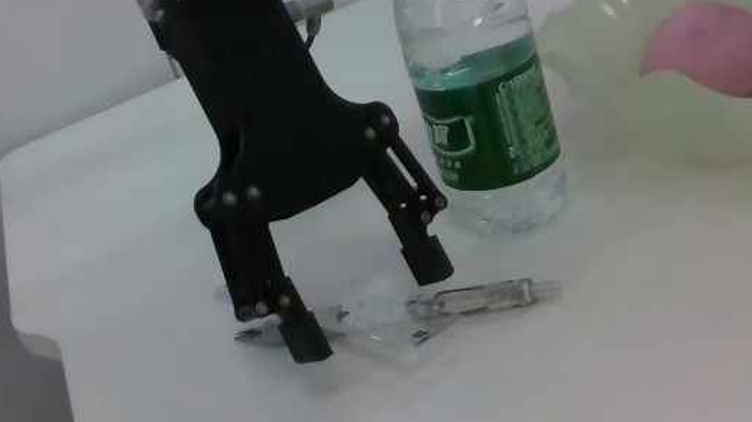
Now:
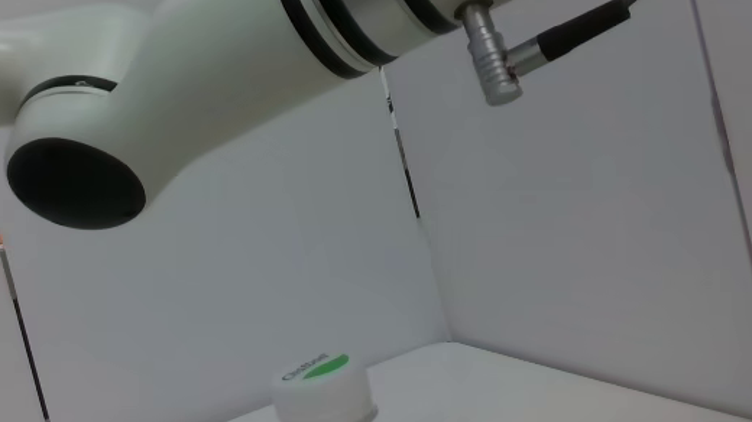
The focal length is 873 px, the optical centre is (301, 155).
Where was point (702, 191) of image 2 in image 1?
out of view
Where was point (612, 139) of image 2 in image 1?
out of view
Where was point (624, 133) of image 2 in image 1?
out of view
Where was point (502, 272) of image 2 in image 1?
out of view
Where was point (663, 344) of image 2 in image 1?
out of view
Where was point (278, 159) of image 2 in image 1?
out of view
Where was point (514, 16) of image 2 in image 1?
out of view
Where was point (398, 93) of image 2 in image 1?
out of view
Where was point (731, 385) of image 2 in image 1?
out of view
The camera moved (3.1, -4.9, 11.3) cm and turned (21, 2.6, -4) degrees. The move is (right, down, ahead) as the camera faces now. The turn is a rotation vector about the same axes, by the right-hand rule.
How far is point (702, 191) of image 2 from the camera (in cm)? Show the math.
Same point in image 1: out of view, so can't triangulate
Estimated depth ≈ 57.2 cm
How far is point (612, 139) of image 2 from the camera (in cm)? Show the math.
Same point in image 1: out of view, so can't triangulate
Estimated depth ≈ 63.5 cm
